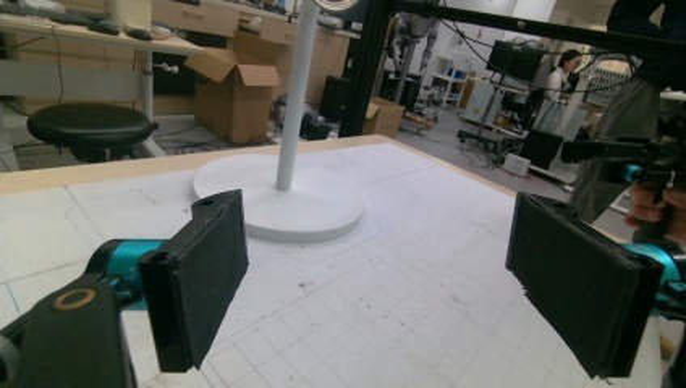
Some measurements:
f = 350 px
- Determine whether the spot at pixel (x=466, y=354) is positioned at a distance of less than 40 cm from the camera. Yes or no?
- yes
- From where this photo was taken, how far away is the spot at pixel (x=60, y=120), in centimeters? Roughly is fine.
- 104 cm
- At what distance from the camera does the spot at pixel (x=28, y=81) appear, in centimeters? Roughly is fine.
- 161 cm
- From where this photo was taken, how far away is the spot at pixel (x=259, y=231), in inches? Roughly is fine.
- 14 in
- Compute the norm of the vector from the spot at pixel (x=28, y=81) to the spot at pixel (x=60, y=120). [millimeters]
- 888 mm
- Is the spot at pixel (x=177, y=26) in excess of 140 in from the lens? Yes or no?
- no
